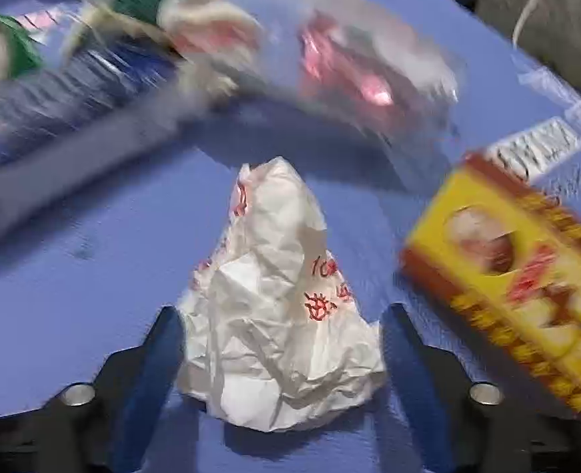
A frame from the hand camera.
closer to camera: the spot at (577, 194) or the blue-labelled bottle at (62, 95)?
the blue-labelled bottle at (62, 95)
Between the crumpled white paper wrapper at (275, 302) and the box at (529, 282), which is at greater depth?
the box
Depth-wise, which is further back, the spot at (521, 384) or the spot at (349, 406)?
the spot at (521, 384)
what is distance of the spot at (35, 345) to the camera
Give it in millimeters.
129mm
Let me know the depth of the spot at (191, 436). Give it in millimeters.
124mm
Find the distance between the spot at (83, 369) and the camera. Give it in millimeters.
129mm
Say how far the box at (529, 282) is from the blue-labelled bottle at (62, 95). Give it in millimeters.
194mm
